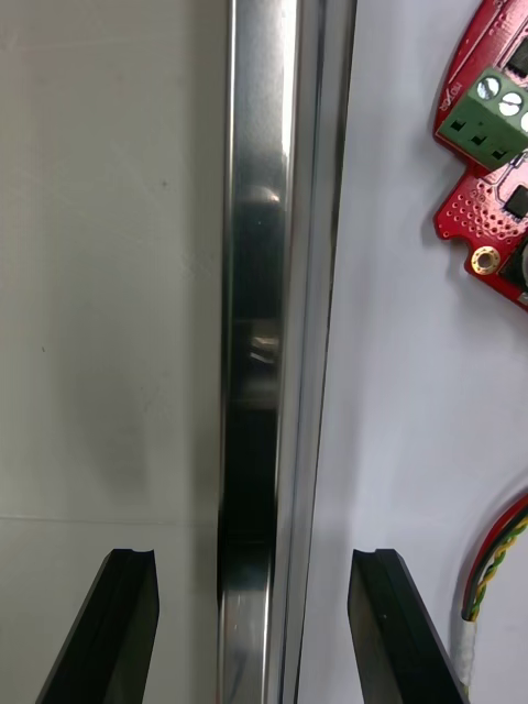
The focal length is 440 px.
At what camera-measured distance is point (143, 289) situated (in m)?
0.104

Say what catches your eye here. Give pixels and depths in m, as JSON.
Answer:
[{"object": "tray", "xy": [265, 276], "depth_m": 0.076}]

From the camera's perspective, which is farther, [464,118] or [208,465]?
[208,465]

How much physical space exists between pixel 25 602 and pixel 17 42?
0.146 m

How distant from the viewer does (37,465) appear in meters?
0.116

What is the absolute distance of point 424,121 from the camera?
92mm

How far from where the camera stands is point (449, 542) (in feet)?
0.395

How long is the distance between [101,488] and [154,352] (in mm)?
42

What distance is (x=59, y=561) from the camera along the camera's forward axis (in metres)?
0.124

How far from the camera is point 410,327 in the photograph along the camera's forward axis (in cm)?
10.4

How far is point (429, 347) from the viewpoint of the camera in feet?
0.346

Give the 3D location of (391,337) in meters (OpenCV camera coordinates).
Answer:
(0.033, -0.004, 0.105)

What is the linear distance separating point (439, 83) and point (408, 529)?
11.0 cm

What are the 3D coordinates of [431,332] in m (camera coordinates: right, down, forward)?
(0.043, -0.005, 0.105)

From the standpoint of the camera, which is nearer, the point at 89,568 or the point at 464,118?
the point at 464,118

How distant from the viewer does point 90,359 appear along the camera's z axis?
0.355ft

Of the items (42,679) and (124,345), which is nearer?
(124,345)
